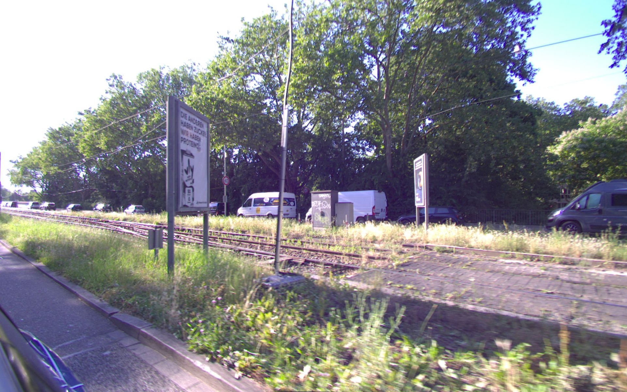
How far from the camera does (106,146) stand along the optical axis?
4523 centimetres

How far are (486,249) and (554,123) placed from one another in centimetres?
6408

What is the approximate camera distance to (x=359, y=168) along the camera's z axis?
29.7 meters

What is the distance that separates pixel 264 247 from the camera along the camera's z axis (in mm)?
12434

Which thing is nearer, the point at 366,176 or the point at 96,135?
the point at 366,176

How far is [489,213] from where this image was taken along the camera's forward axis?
2481 cm

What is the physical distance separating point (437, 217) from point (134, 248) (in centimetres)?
1551

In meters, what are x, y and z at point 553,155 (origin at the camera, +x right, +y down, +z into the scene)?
(16.16, -2.52, 21.50)

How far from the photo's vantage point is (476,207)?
23.4 meters

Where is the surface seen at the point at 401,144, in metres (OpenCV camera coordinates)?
(7.79, -4.07, 27.32)

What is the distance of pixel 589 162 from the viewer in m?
40.5

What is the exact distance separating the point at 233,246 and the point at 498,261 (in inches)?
345

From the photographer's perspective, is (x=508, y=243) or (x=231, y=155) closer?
(x=508, y=243)

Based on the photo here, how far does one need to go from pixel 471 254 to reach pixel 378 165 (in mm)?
18941

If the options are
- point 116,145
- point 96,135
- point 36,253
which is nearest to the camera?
point 36,253

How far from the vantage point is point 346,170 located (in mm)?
29226

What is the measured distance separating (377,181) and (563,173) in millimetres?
31758

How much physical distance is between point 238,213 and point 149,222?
12.5 meters

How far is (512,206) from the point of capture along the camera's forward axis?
23.5 m

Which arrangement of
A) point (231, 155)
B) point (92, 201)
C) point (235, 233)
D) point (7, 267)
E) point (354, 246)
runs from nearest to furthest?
point (7, 267) < point (354, 246) < point (235, 233) < point (231, 155) < point (92, 201)

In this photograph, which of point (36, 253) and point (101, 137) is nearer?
point (36, 253)

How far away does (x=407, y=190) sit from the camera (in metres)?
26.1

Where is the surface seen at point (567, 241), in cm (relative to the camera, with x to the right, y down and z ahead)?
(702, 122, 883)
